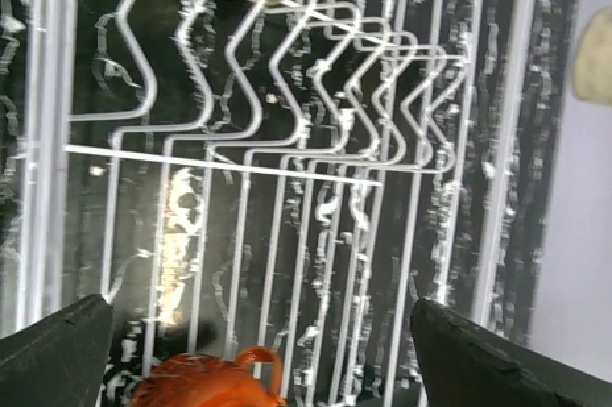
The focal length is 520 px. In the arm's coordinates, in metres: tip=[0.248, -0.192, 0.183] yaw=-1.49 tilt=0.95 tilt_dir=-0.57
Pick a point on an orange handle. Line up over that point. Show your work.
Orange handle: pixel (256, 354)
Going straight down, the gripper lands at: (60, 236)
Error right in the image ≈ 0.112 m
Error up in the image ≈ -0.085 m
Image right, in the arm's axes = (cos(yaw), sin(yaw)) = (cos(-1.49), sin(-1.49)) = (0.081, -0.997)
Image up, in the arm's axes = (-sin(yaw), cos(yaw)) = (0.997, 0.081)
Move = error right × image right + error up × image up = 0.112 × (0.081, -0.997) + (-0.085) × (0.997, 0.081) = (-0.076, -0.119) m
Goal = tip + move = (0.248, -0.192) + (-0.076, -0.119) = (0.172, -0.311) m
Length of the move = √((-0.076)² + (-0.119)²) = 0.141 m
Lined up before moving (within 0.02 m)? 0.141 ≥ 0.02, so no
